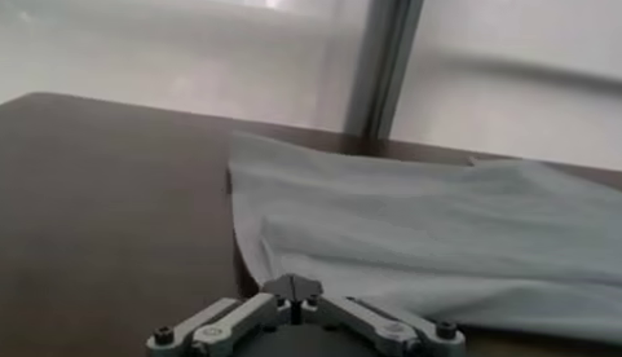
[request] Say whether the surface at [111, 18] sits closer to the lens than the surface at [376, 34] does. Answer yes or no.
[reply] yes
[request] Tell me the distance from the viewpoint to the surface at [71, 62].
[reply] approximately 0.708 metres
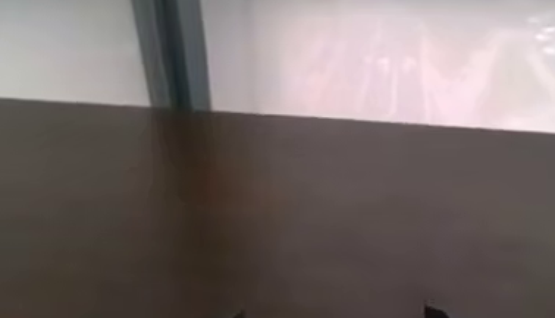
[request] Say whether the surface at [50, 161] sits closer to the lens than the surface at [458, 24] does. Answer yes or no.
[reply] yes
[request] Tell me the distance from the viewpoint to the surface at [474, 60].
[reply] approximately 0.670 metres
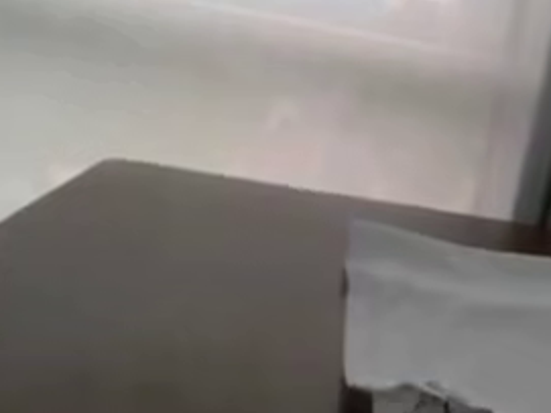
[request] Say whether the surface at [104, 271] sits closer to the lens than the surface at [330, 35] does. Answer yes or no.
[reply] yes
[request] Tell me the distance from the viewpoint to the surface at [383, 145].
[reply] approximately 0.916 metres
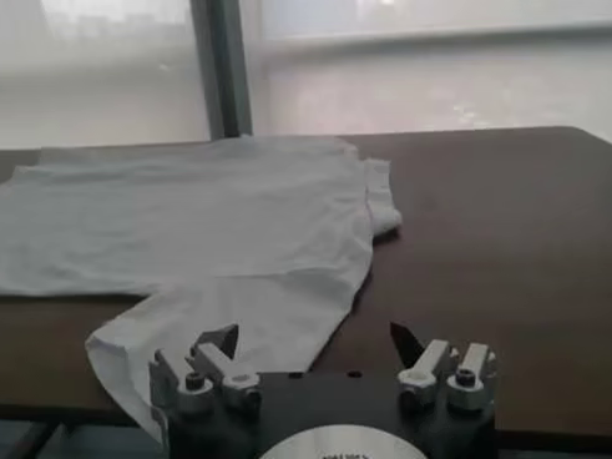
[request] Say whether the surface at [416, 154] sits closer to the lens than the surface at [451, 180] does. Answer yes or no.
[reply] no
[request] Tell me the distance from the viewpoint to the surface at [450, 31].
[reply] approximately 0.860 metres
